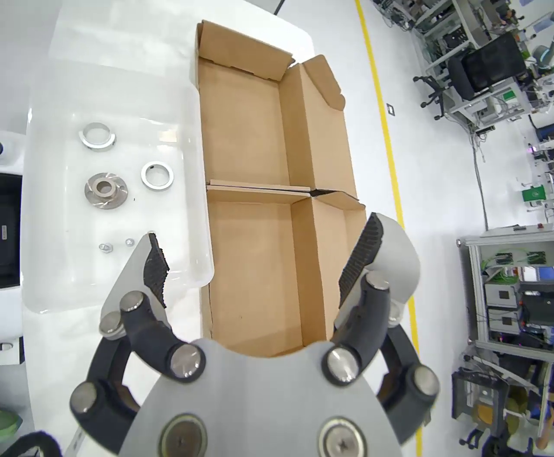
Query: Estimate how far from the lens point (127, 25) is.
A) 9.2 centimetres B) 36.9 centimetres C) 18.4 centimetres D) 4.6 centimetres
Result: B)
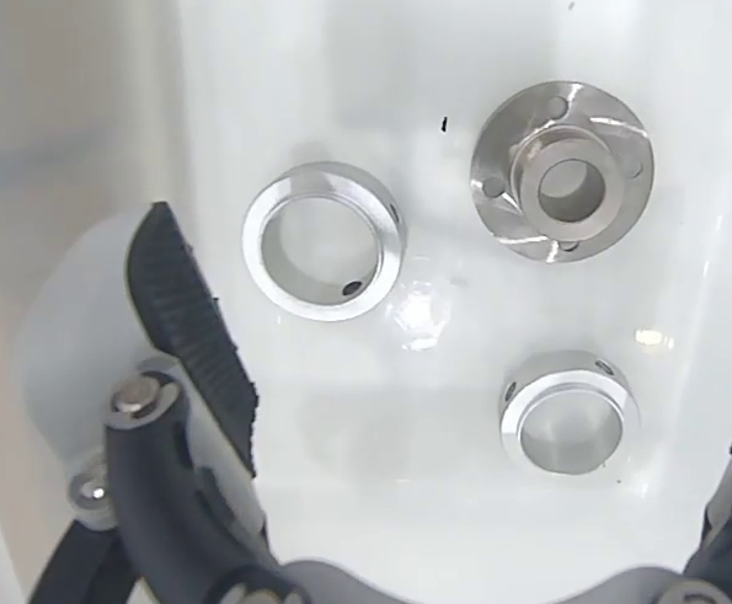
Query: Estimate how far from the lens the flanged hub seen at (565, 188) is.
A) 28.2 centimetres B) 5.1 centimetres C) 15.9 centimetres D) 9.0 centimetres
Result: C)
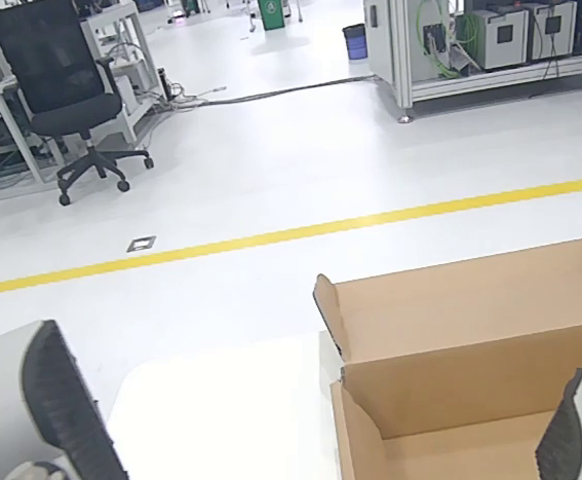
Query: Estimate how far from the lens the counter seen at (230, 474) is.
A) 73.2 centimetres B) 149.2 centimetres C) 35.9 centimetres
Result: C)
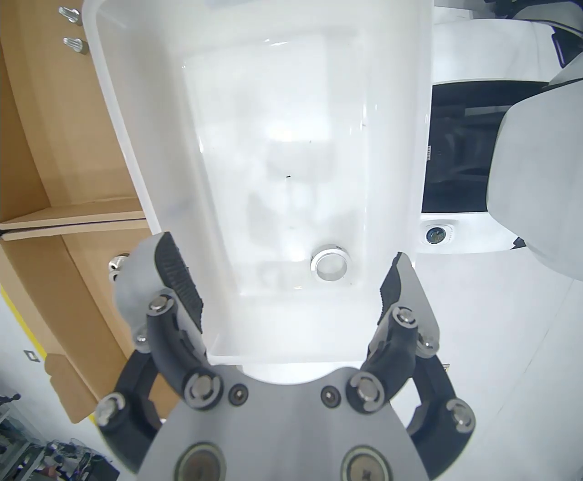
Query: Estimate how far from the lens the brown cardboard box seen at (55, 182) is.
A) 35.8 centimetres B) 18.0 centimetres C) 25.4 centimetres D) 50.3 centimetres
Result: C)
